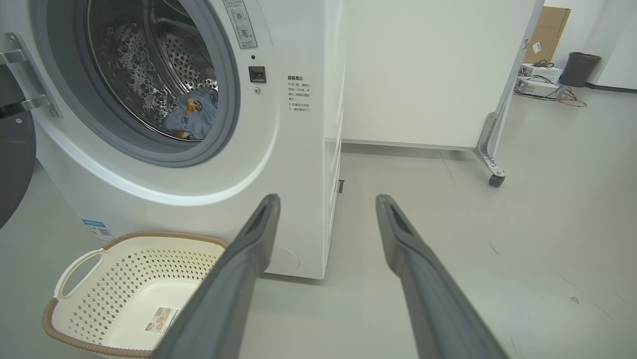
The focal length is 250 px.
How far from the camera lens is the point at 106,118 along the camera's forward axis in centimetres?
44.0

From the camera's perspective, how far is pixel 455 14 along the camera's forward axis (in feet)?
2.363

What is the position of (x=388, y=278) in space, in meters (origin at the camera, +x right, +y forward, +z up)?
(0.176, 0.596, -0.199)

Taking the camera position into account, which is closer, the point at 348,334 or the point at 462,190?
the point at 348,334

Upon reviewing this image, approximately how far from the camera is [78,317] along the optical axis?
42.6 cm

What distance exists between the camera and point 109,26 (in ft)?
1.601

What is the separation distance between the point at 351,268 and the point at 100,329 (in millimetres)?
555

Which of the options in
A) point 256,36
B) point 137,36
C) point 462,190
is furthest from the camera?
point 462,190

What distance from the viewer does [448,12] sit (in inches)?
28.39

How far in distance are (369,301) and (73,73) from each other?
720 millimetres

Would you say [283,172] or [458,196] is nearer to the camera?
[283,172]

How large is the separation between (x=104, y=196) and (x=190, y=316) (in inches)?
23.60

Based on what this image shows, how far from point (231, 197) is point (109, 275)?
32.9cm

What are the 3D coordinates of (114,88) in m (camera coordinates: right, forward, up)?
(-0.419, 0.482, 0.225)

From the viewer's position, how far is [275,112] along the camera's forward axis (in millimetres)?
355

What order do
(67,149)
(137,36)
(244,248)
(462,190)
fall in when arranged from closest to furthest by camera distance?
(244,248)
(67,149)
(137,36)
(462,190)

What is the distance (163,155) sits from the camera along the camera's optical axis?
1.434 feet

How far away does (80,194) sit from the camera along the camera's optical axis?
19.71 inches

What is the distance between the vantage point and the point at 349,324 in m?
0.513

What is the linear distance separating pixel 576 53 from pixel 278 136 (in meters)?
3.152

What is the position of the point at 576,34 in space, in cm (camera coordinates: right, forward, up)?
(257.0, 220.8, 162.7)

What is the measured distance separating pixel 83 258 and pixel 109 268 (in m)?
0.058
